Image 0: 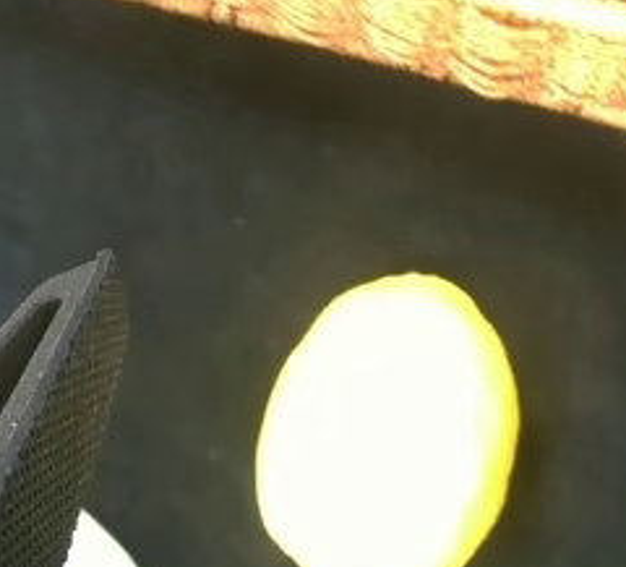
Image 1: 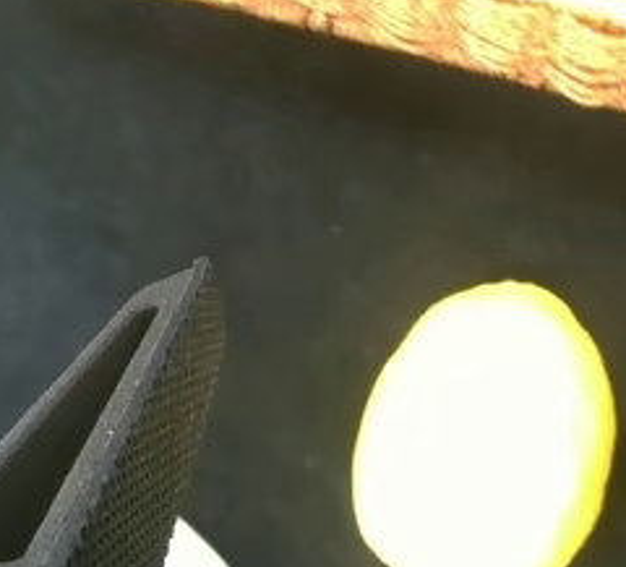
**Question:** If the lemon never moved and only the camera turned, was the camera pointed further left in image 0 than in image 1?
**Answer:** No.

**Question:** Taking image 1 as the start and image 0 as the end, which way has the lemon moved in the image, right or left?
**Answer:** Left.

